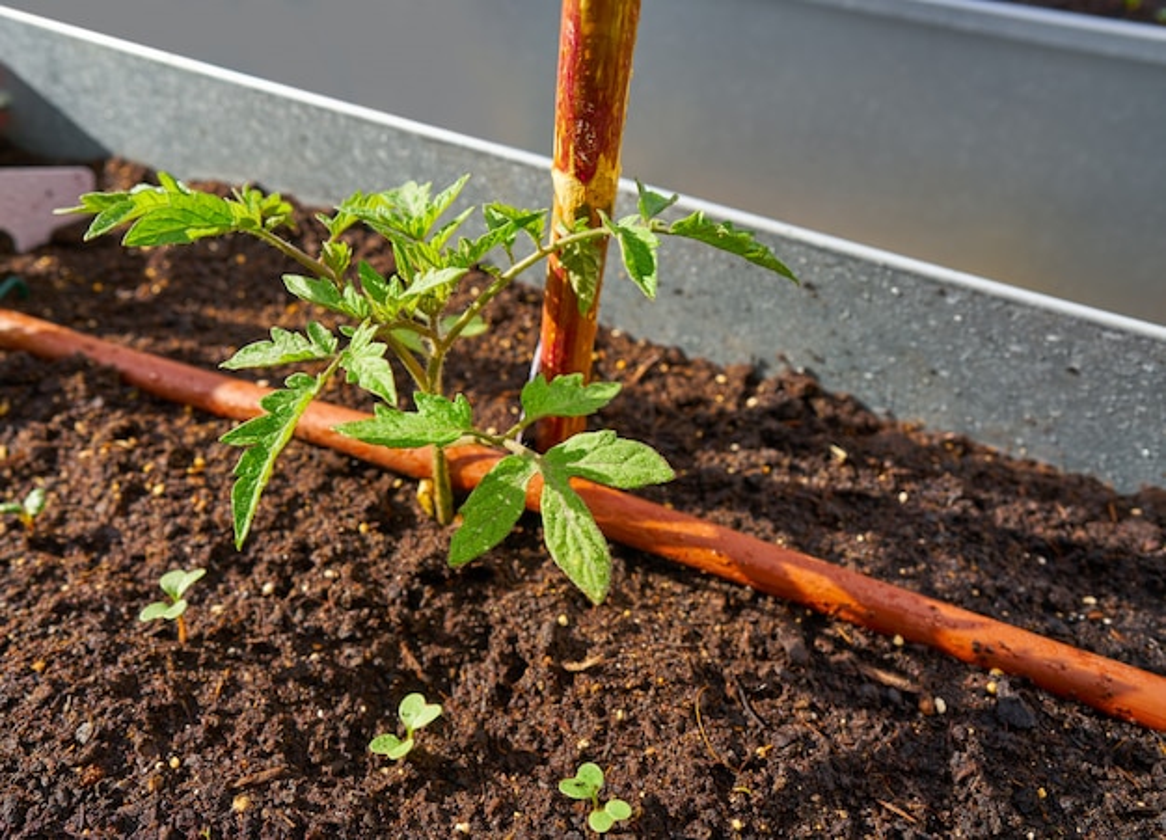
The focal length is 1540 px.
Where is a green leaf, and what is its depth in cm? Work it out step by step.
Position in the image: (265, 446)
Opposite edges: (235, 546), (300, 373)
Size in the image = √((300 - 235)² + (546 - 373)²) = 185 px
Actual size ≈ 5.4 cm
Depth = focal length · actual size / size in the image = 1540 · 5.4 / 185 = 45.0 cm
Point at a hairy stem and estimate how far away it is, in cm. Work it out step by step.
Position in the image: (442, 488)
Opposite edges: (440, 447), (444, 524)
Size in the image = √((444 - 440)² + (524 - 447)²) = 77 px
Actual size ≈ 2.8 cm
Depth = focal length · actual size / size in the image = 1540 · 2.8 / 77 = 56.0 cm
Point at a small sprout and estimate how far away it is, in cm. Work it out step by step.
Position in the image: (174, 598)
Opposite edges: (164, 617), (194, 569)
Size in the image = √((194 - 164)² + (617 - 569)²) = 57 px
Actual size ≈ 2.0 cm
Depth = focal length · actual size / size in the image = 1540 · 2.0 / 57 = 54.0 cm
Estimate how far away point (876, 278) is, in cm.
61.6
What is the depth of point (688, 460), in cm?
61.9
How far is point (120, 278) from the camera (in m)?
0.724
